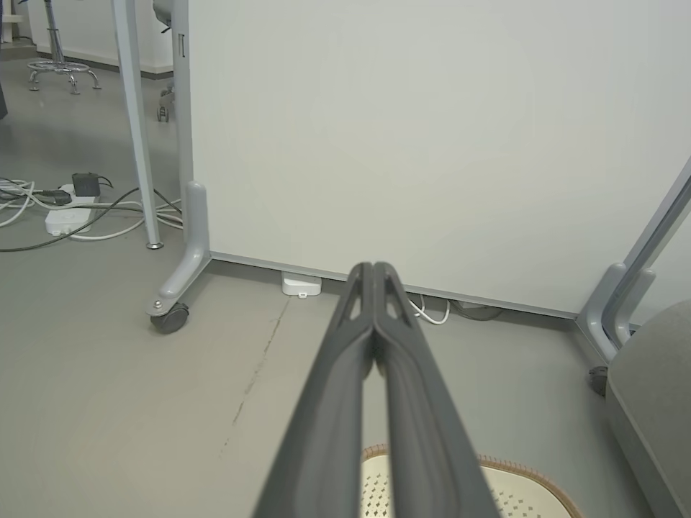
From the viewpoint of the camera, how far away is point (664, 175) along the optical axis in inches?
24.69

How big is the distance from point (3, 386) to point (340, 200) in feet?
2.117

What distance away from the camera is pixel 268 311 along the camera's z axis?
0.817m

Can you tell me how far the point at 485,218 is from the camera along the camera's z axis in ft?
2.375

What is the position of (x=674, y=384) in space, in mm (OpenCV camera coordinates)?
(491, 190, 469)

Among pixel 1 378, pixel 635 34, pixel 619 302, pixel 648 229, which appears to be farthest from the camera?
pixel 619 302

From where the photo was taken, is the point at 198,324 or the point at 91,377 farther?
the point at 198,324

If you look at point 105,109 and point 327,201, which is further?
point 105,109

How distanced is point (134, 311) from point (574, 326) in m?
1.080

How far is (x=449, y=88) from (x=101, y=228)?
949mm

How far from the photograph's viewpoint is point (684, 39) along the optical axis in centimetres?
50.2

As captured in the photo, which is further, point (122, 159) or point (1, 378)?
point (122, 159)

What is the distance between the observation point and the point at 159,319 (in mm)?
709

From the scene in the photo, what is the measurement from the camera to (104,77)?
257.3cm

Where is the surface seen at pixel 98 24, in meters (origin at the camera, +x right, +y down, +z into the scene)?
(-1.934, -1.842, 2.803)

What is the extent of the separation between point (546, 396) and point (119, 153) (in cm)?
171.4

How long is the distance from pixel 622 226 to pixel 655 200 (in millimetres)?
81

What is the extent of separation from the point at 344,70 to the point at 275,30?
0.423ft

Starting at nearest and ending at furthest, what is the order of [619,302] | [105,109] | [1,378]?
[1,378] → [619,302] → [105,109]

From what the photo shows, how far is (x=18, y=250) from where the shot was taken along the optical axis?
2.875 ft

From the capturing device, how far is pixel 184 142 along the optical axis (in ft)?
2.340

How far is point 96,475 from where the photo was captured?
508mm

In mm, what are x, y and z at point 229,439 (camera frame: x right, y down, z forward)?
(-178, 281, 572)
